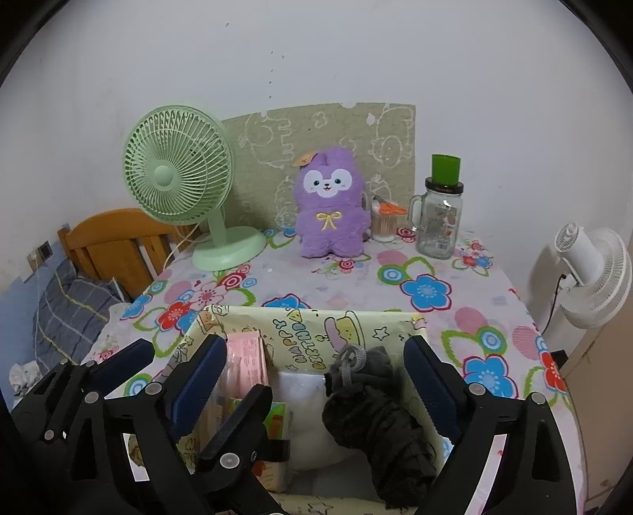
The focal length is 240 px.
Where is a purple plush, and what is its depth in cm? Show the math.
Location: (330, 206)
Edge pixels: (296, 204), (362, 201)
Span in the image = √((362 - 296)² + (204 - 201)²) = 66 px
Actual span ≈ 12.5 cm
Distance from the camera = focal length · actual span / span in the image = 240 · 12.5 / 66 = 45.5 cm
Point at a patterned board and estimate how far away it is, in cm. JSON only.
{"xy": [328, 130], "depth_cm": 45.2}
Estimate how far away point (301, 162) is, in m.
0.461
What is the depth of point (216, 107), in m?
0.440
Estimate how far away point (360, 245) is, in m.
0.445
